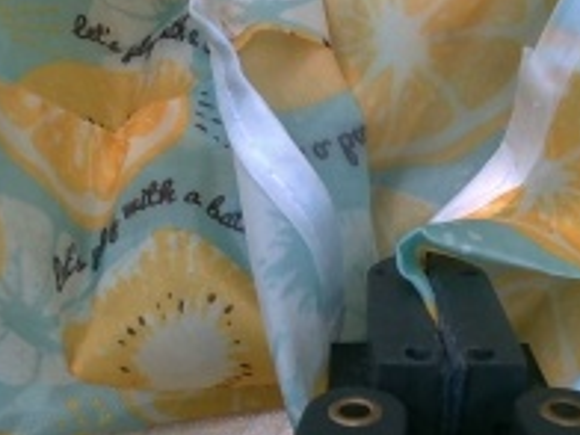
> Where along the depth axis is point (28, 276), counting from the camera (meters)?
Around 0.140 m.
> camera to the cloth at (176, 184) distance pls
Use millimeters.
Around 135 mm.
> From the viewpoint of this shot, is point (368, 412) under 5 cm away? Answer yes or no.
No.
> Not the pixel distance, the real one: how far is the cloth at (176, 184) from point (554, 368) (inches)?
Around 3.2 in.
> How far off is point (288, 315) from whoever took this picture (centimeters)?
Around 9.3 cm.
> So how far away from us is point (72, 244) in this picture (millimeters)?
Around 146 mm.
